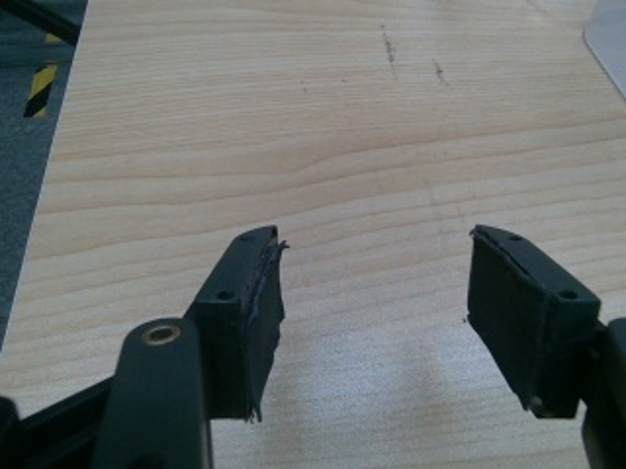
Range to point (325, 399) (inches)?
It's roughly 5.0 in from the lens.

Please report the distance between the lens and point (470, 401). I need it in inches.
Its depth is about 4.9 in.

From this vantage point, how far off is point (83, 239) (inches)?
Approximately 6.2 in.

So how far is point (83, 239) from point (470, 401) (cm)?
About 14.3 cm.

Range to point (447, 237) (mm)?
It's about 153 mm away.

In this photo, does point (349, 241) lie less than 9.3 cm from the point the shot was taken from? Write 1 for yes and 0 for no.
0

